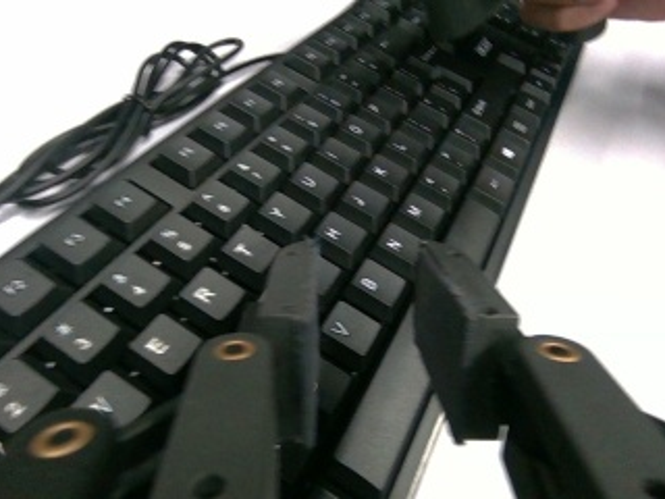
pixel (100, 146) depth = 16.3 centimeters
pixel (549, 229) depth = 19.8 centimeters
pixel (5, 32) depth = 20.8 centimeters
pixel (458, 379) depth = 7.8 centimeters
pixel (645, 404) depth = 15.4 centimeters
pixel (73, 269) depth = 12.2 centimeters
